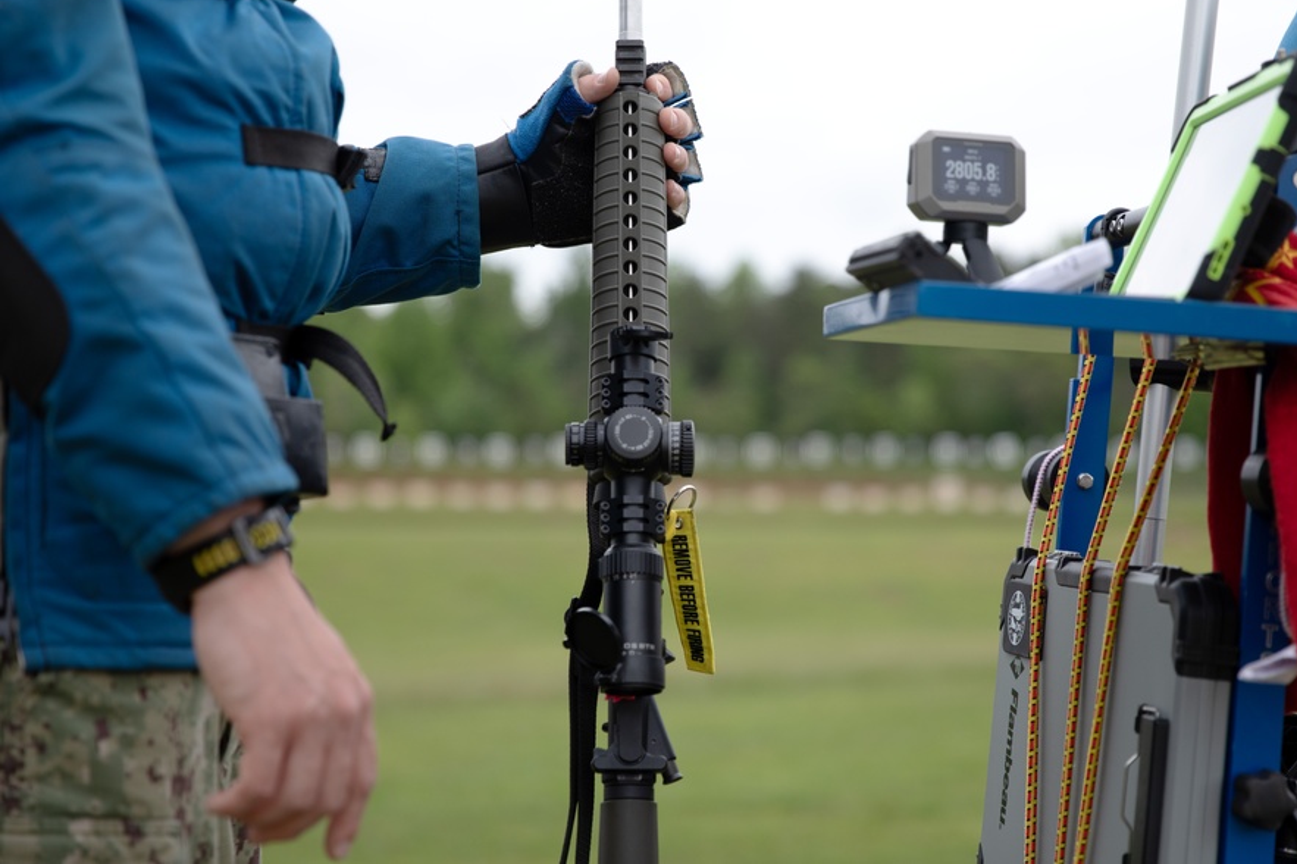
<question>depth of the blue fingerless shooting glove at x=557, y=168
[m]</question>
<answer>About 1.713 m</answer>
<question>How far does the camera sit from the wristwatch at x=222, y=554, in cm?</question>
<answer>About 117.4 cm</answer>
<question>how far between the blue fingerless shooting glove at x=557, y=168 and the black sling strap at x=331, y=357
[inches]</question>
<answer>About 14.4 in</answer>
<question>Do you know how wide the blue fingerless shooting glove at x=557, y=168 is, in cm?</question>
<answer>About 10.1 cm</answer>
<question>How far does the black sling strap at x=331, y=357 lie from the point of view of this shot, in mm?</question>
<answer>About 1395 mm</answer>
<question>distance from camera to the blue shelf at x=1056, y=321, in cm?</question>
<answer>About 133.1 cm</answer>
